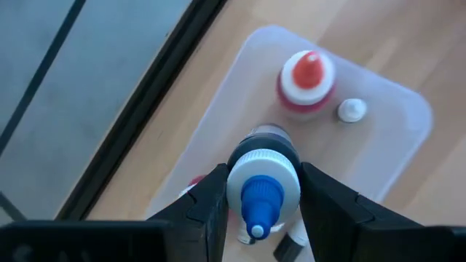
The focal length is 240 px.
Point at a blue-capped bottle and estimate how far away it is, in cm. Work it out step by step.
Pixel: (263, 191)
Opposite edges: (227, 182), (298, 182)
Size in the image = 298 − 227 = 71 px
True size ≈ 2.5 cm
Distance = focal length × true size ÷ size in the image = 240 × 2.5 ÷ 71 = 8.5 cm
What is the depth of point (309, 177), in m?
0.088
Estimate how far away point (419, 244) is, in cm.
3.9
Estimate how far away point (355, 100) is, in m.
0.186
